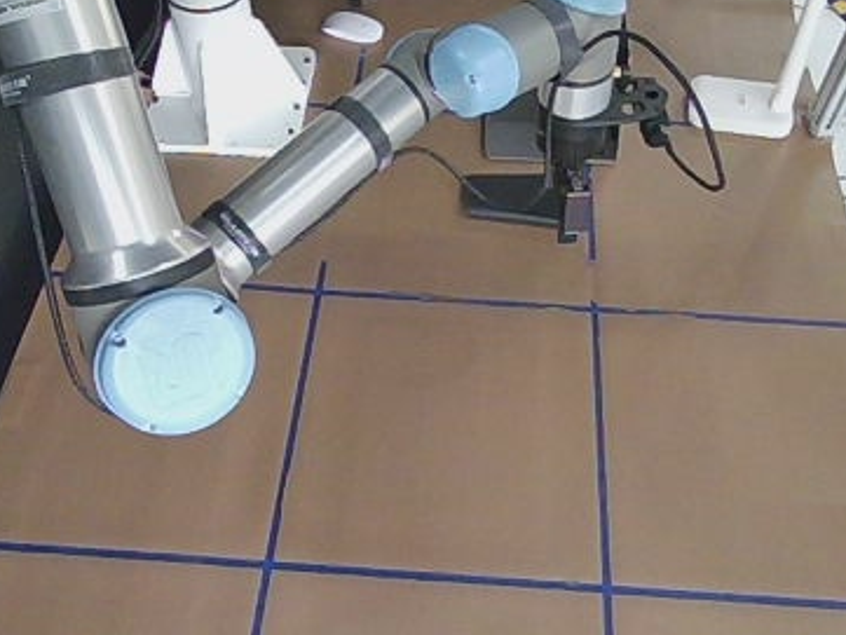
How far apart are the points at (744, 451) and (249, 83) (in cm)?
91.8
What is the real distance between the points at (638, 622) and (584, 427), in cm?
25.2
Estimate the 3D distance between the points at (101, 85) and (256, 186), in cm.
22.8
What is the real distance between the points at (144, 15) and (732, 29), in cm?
105.2
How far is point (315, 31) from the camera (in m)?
1.601
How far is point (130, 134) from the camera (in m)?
0.620
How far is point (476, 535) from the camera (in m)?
1.045
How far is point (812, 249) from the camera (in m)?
1.306
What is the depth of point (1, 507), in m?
1.065
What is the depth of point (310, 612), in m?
0.992
